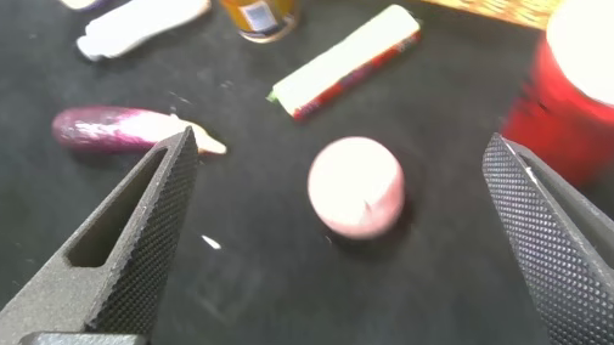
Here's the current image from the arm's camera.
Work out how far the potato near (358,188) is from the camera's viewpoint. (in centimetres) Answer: 26.6 centimetres.
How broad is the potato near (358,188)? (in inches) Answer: 2.7 inches.
